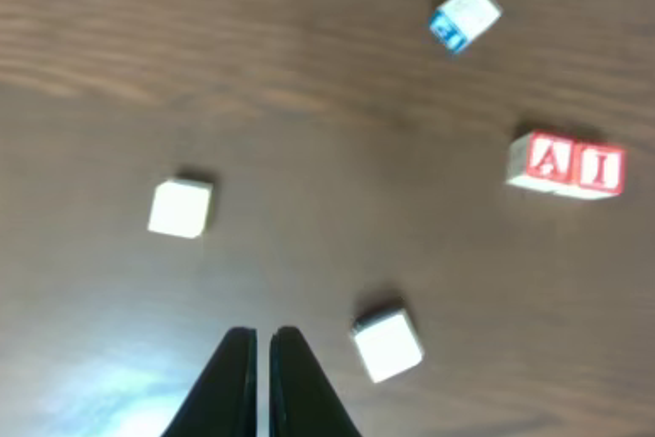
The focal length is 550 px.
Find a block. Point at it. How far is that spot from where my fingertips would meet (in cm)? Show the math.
Where the fingertips would meet: pixel (254, 354), depth ≈ 9.5 cm
Block: pixel (467, 14), depth ≈ 37.1 cm
Ahead = object depth - fingertip depth = 37.1 - 9.5 = 27.6 cm
Right of the fingertips ≈ 14.2 cm
Down from the fingertips ≈ -13.2 cm
Distance = √(ahead² + right² + down²) = √(27.6² + 14.2² + (-13.2)²) = 33.7 cm
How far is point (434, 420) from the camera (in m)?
0.35
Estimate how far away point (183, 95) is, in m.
0.39
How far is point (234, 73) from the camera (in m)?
0.40
